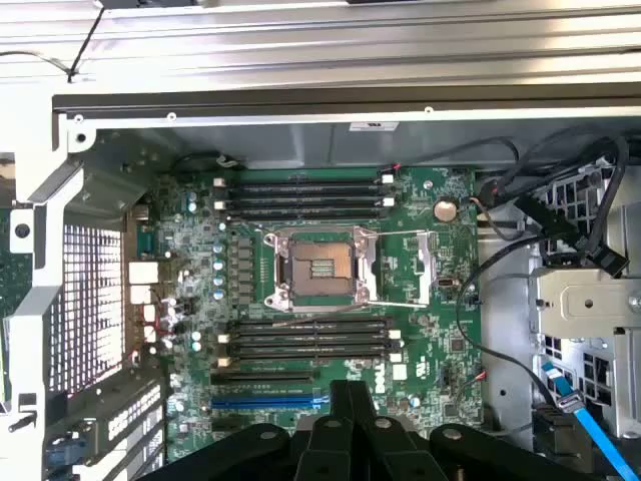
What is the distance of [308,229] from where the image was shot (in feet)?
1.177

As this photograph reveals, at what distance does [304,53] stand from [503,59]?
0.191 metres

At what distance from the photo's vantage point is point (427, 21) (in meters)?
0.381

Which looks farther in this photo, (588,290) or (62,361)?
(588,290)

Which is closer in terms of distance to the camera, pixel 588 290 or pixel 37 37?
pixel 588 290

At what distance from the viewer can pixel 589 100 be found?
207 mm

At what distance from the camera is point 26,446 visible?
202mm

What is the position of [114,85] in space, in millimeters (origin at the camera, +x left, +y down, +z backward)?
(202, -157, -384)

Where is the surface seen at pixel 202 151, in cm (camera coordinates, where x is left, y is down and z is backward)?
(9.1, -7.2, -30.5)

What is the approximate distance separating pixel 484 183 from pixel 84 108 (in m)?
0.318

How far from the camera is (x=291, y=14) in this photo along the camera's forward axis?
1.262ft

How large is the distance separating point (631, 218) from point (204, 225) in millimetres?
337

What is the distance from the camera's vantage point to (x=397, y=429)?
0.104m

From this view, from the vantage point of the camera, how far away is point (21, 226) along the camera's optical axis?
0.730 ft

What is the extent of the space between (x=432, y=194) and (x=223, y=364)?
0.781 ft

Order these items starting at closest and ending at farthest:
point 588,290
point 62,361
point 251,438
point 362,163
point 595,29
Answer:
point 251,438
point 62,361
point 588,290
point 362,163
point 595,29

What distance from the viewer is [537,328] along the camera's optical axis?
27.7cm

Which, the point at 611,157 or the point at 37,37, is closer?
the point at 611,157

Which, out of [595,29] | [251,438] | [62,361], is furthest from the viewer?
[595,29]

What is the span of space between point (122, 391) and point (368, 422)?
0.256 m

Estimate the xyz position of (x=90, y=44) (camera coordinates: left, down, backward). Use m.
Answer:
(0.226, -0.198, -0.384)

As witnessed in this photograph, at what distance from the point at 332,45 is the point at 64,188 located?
276 mm

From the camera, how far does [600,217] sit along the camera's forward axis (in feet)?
0.881
